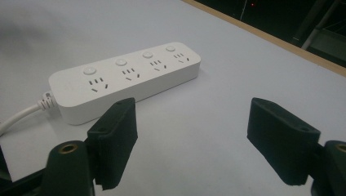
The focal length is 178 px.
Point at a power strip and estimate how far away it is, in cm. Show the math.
Pixel: (126, 77)
Edges: (56, 101), (199, 57)
Size in pixels = sqrt((199 - 56)**2 + (101 - 57)**2) = 150 px
Physical size ~ 20.0 cm
Distance = focal length * physical size / size in pixels = 178 * 20.0 / 150 = 23.7 cm
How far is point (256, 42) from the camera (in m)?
0.415
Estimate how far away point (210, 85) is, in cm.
28.3
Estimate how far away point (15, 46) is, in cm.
29.2
